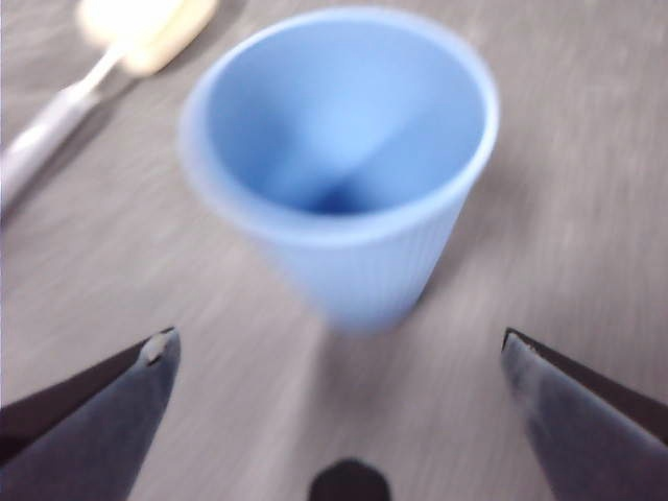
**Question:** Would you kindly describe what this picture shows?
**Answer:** A blue cup stands on a brownish-grey surface between the dark fingers of a gripper, with a pale-headed utensil lying at the upper left.

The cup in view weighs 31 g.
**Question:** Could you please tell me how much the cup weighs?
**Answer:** The cup weighs 31 g.

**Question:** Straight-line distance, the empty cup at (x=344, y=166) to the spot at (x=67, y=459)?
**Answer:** 0.129 m

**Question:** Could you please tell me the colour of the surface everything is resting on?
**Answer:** Brownish grey

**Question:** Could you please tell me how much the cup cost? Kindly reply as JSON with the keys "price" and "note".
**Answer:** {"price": null, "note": "The price of the cup can't be told from the photo."}

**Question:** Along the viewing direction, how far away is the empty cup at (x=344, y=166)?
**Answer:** 0.180 m

